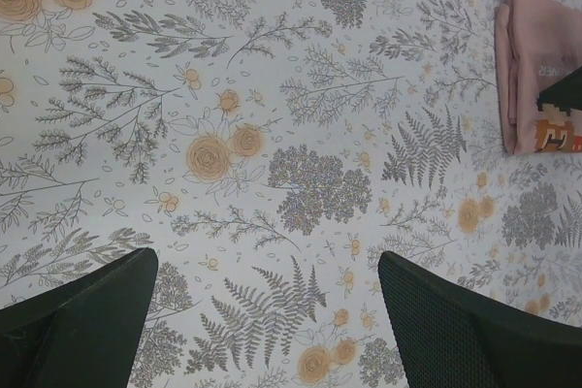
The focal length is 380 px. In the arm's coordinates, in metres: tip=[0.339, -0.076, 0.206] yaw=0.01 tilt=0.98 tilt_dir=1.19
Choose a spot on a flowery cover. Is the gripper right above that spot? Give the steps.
Flowery cover: at (268, 130)
Where the gripper would land: (155, 233)
Error right in the image ≈ 0.104 m
Error up in the image ≈ 0.096 m
Image right, in the arm's axes = (cos(yaw), sin(yaw)) = (cos(0.01), sin(0.01)) = (1.000, 0.010)
Image up, in the arm's axes = (-sin(yaw), cos(yaw)) = (-0.010, 1.000)
Move = error right · image right + error up · image up = 0.104 · (1.000, 0.010) + 0.096 · (-0.010, 1.000) = (0.103, 0.097) m
Target = tip + move = (0.339, -0.076) + (0.103, 0.097) = (0.442, 0.021) m
Length of the move = √(0.103² + 0.097²) = 0.141 m
Lined up (within 0.02 m)? 0.141 ≥ 0.02, so no
